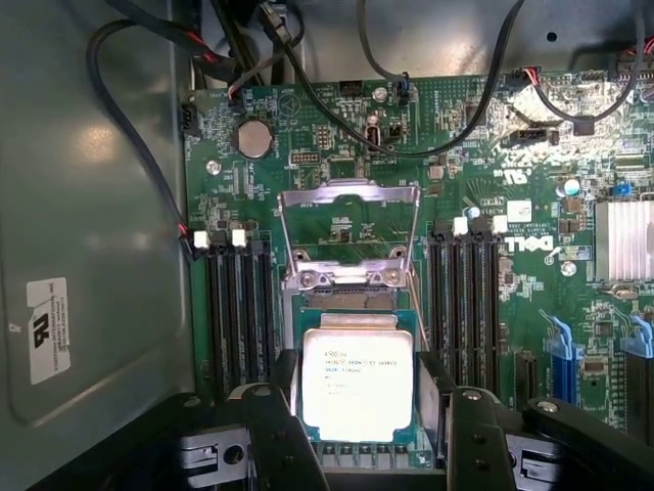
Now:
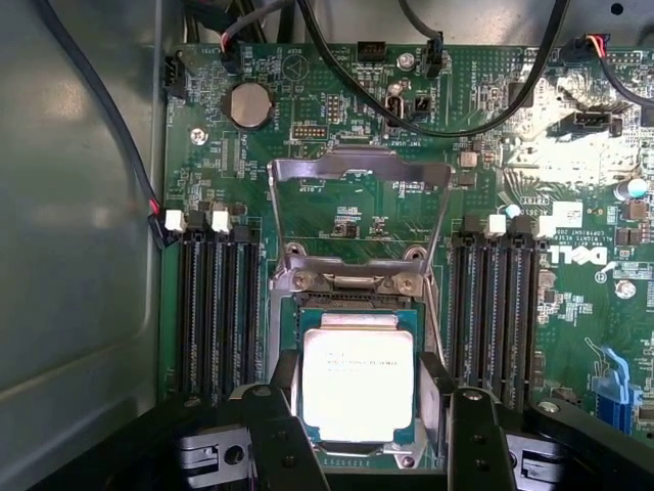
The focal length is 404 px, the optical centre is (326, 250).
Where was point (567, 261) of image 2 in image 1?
[521, 249]
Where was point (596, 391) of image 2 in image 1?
[550, 351]
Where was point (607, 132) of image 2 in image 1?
[547, 142]
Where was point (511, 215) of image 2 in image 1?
[473, 215]
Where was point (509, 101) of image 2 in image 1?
[467, 122]
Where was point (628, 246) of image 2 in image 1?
[569, 233]
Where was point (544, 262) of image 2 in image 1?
[502, 251]
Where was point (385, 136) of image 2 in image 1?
[367, 157]
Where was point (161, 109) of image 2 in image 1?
[180, 146]
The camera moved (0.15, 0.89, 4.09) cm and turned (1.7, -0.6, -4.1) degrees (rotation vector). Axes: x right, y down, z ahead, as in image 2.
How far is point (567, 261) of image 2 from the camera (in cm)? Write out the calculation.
In image 1: (521, 249)
Lens distortion: small
Without the rotation = (521, 249) rotated by (-1.7, 0.6, 4.1) degrees = (526, 275)
Parallax in x = 526 - 567 = -41 px
Pixels from centre = 526 - 326 = 200 px
Depth = (focal length · move right - pixels from centre · move ahead) / parallax = (404 · 0.15 - 200 · 4.09) / (-41) = (60.6 - 818) / (-41) = -757.4 / (-41) = 18.5 cm
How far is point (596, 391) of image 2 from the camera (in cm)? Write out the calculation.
In image 1: (550, 351)
Lens distortion: small
Without the rotation = (550, 351) rotated by (-1.7, 0.6, 4.1) degrees = (549, 381)
Parallax in x = 549 - 596 = -47 px
Pixels from centre = 549 - 326 = 223 px
Depth = (focal length · move right - pixels from centre · move ahead) / parallax = (404 · 0.15 - 223 · 4.09) / (-47) = (60.6 - 912.07) / (-47) = -851.47 / (-47) = 18.1 cm
